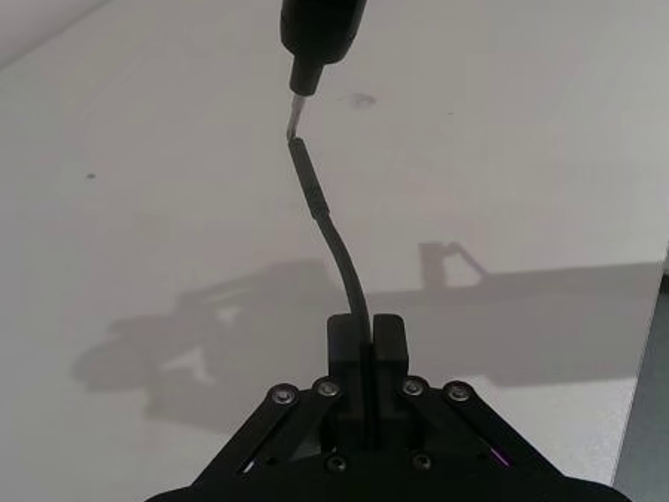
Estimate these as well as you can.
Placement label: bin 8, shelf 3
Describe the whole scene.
A black gripper with visible screws reaches in from the bottom and grips a thin, dark, slightly curved cable. A black object with a slim metal tip comes down from the top, near the cable's free end. Behind them is a plain, pale surface with soft grey shadows and a few small marks.

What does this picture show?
A black robotic gripper holds a dark cable with its end close to the metal tip of a black tool, above a pale surface.

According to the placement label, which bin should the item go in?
Bin 8

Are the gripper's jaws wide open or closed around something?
They are closed around something.

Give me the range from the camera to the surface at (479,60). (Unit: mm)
439

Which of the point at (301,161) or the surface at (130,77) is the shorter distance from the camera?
point at (301,161)

